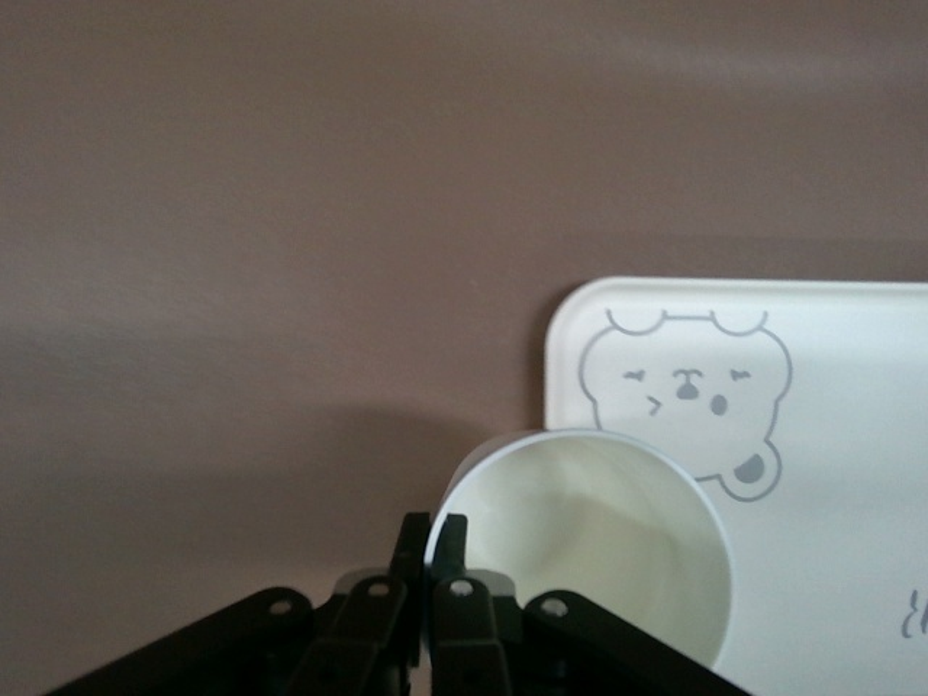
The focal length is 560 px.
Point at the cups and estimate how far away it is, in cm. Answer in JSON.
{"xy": [602, 544], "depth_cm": 20.2}
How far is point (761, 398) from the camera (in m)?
0.263
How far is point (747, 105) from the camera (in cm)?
26.5
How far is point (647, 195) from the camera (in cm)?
26.2
